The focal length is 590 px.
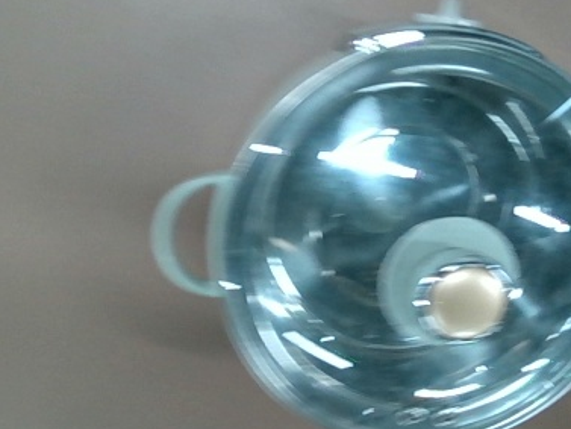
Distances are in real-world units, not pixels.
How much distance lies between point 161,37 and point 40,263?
19.2cm

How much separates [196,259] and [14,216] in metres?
0.14

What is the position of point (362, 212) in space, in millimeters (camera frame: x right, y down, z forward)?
(48, 0, 366)

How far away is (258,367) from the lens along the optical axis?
0.34 m

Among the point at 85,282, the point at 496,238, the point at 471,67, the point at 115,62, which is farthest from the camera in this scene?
the point at 85,282

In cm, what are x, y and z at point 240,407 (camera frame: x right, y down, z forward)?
(-3.8, 16.2, 48.4)

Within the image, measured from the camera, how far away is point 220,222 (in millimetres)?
320

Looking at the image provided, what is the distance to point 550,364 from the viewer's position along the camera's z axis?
349 mm

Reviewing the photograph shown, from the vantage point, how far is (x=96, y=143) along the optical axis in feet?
1.43

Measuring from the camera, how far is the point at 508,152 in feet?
1.16

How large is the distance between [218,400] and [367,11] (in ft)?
1.06

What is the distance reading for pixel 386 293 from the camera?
0.29m

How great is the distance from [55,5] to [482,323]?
0.35 meters

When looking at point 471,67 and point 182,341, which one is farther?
point 182,341

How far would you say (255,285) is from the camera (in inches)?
13.05

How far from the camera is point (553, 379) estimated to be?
34.9 cm

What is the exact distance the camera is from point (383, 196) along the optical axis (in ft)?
1.21

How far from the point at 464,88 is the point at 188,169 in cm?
20.8

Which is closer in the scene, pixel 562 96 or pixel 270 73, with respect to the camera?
pixel 562 96

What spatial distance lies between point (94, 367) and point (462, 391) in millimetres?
290

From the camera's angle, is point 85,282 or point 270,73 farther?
point 85,282

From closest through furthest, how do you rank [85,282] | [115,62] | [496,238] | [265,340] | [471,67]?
[496,238] → [471,67] → [265,340] → [115,62] → [85,282]

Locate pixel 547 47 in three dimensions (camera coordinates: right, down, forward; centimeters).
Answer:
(19.1, -12.1, 42.7)
